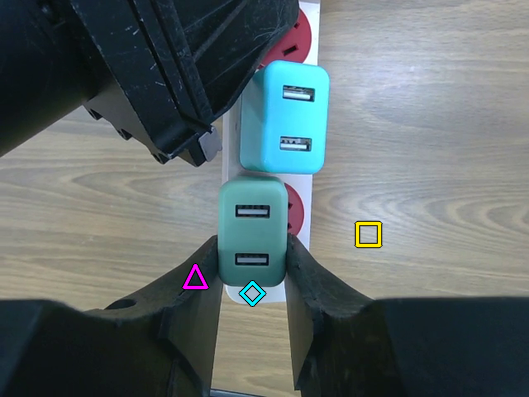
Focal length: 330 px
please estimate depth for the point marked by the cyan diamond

6.8 in

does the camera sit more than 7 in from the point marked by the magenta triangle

no

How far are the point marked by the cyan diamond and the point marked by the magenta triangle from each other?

3.2 in

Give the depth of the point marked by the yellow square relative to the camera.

9.4 in

